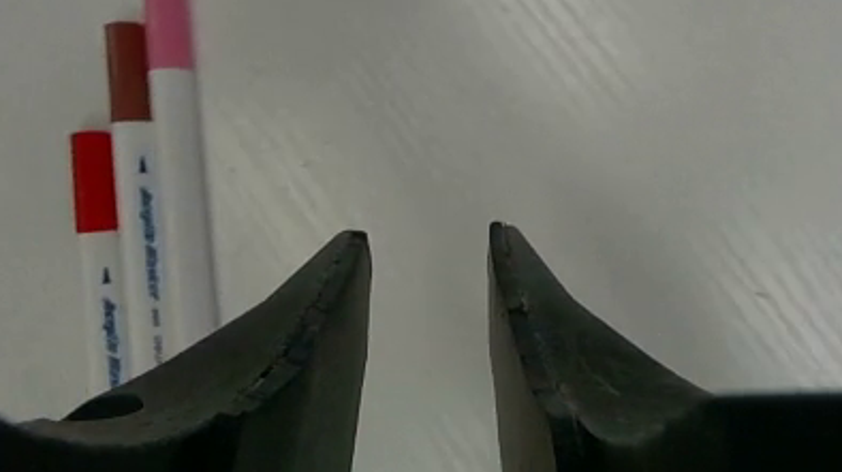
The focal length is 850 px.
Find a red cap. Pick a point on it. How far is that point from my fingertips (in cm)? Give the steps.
Where the fingertips would meet: at (427, 245), depth ≈ 14.9 cm
Red cap: at (95, 171), depth ≈ 24.5 cm
Forward = object depth − fingertip depth = 24.5 − 14.9 = 9.6 cm
Right of the fingertips ≈ -10.0 cm
Down from the fingertips ≈ -0.9 cm
Straight-line distance = √(forward² + right² + down²) = √(9.6² + (-10.0)² + (-0.9)²) = 13.9 cm
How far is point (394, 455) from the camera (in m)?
0.234
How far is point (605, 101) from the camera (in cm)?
23.0
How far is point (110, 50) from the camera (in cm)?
24.5
